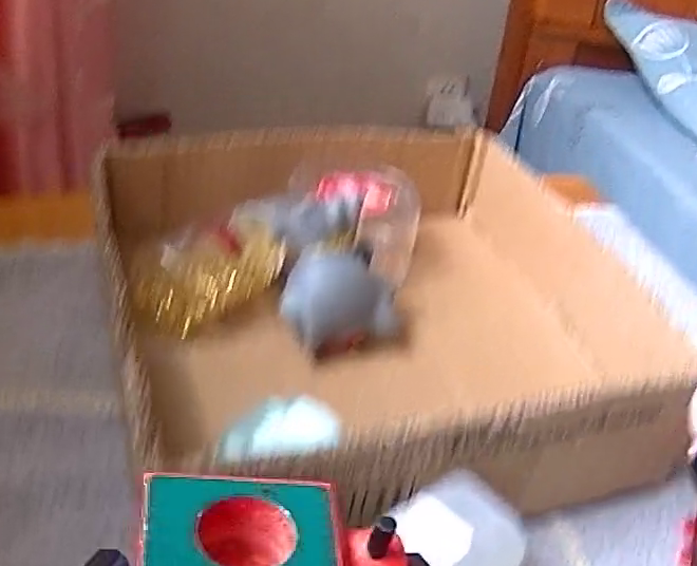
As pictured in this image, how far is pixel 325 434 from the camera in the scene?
312 millimetres

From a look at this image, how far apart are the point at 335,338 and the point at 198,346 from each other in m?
0.067

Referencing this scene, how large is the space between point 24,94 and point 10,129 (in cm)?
3.3

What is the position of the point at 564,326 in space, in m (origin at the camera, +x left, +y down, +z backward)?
(-0.123, 0.023, -0.437)

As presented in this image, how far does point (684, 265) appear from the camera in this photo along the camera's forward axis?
956mm

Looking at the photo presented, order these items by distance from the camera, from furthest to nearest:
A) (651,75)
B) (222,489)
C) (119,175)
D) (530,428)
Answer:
(651,75) > (119,175) > (530,428) > (222,489)

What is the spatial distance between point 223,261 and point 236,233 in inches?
0.69

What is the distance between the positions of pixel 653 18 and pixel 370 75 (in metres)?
0.522

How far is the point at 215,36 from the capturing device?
1276mm

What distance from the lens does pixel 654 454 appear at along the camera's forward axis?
1.118ft

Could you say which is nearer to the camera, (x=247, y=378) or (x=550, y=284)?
(x=247, y=378)

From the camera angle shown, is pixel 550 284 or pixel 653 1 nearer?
pixel 550 284

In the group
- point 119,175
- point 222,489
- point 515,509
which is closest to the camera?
point 222,489

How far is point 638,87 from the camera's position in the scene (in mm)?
1273

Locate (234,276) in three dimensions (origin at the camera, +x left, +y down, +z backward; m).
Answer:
(0.056, -0.004, -0.385)

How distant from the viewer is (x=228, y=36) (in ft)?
4.209

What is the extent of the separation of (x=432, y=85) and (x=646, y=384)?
123.3cm

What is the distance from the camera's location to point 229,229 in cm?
38.9

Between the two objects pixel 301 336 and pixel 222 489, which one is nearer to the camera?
pixel 222 489

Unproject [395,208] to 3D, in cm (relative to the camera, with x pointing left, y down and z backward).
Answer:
(-2.7, -4.2, -44.4)

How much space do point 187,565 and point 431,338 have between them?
0.303 m

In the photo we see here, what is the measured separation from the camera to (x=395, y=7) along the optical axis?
1351mm

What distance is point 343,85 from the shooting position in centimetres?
140.8
